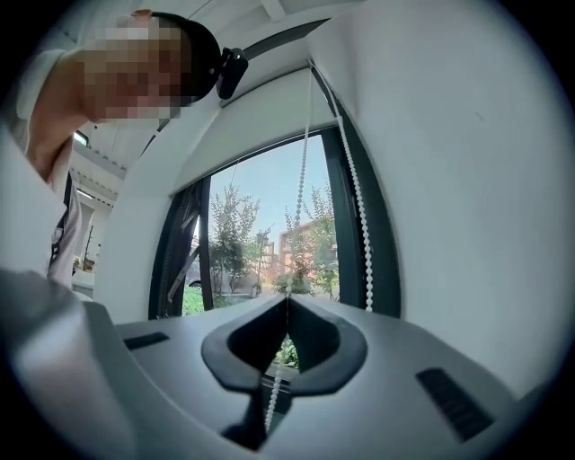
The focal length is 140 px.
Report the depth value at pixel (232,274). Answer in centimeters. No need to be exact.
56
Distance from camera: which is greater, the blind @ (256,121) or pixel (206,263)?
pixel (206,263)
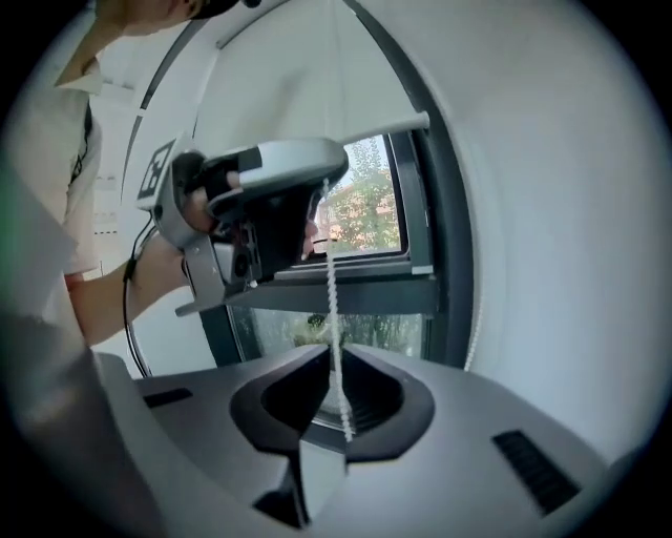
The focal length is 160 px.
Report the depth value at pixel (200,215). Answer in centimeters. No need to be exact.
9
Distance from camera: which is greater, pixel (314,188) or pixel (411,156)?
pixel (411,156)
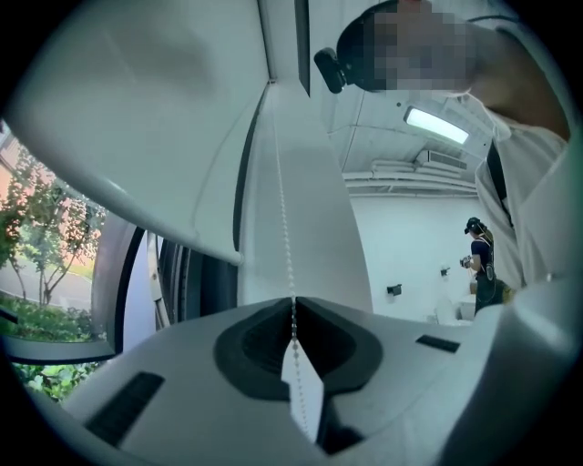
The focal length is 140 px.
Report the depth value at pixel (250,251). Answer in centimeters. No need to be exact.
24
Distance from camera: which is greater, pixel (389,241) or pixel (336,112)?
pixel (389,241)
